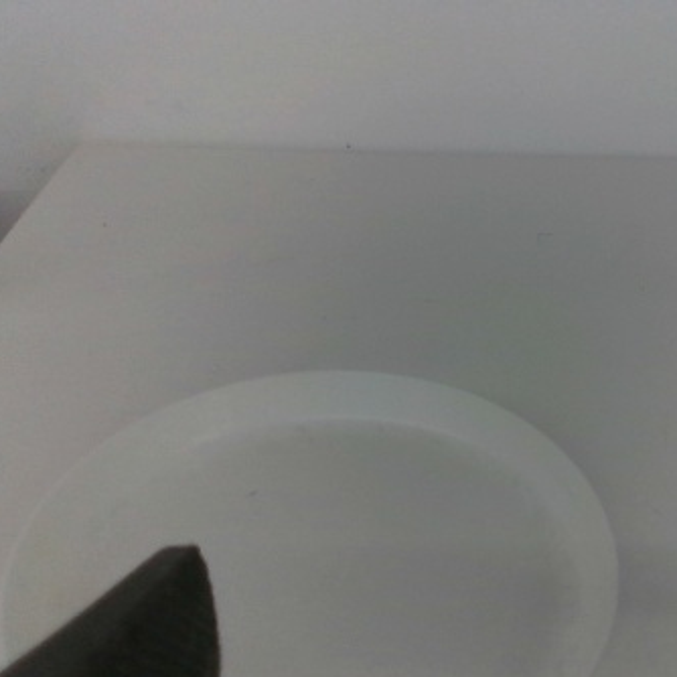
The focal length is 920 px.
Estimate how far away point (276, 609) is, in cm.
29.8
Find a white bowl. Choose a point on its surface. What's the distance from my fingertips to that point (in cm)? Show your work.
Where the fingertips would meet: pixel (502, 604), depth ≈ 11.9 cm
White bowl: pixel (313, 536), depth ≈ 32.7 cm
Ahead = object depth - fingertip depth = 32.7 - 11.9 = 20.8 cm
Right of the fingertips ≈ -6.0 cm
Down from the fingertips ≈ 3.0 cm
Total distance = √(ahead² + right² + down²) = √(20.8² + (-6.0)² + 3.0²) = 21.9 cm
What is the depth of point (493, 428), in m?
0.366
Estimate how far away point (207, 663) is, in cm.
11.5
